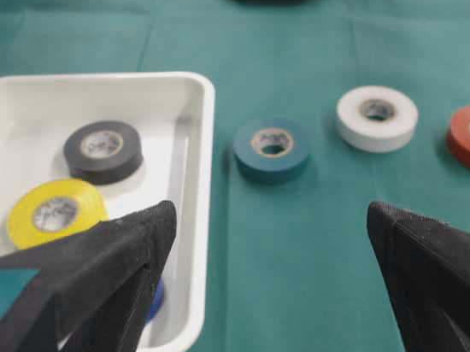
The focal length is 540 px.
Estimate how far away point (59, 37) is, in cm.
63.6
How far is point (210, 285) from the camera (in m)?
0.41
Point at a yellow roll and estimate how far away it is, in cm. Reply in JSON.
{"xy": [57, 209], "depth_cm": 44.2}
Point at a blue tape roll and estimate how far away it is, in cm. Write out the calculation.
Pixel: (270, 147)
Edge pixels: (234, 151), (308, 151)
Apparent size = 308 - 234 = 74 px
Physical size ~ 6.7 cm
Distance = focal length * physical size / apparent size = 540 * 6.7 / 74 = 48.9 cm
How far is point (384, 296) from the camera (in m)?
0.41
